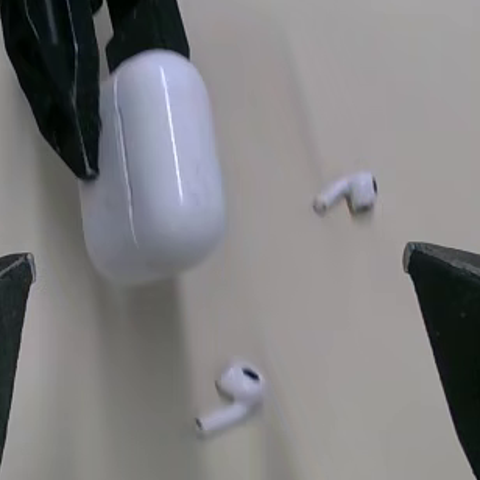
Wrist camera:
Using a camera-centered coordinate system with x right, y down, z forward, where is the small white plastic earbud, in metres? (0.025, 0.066, 0.231)
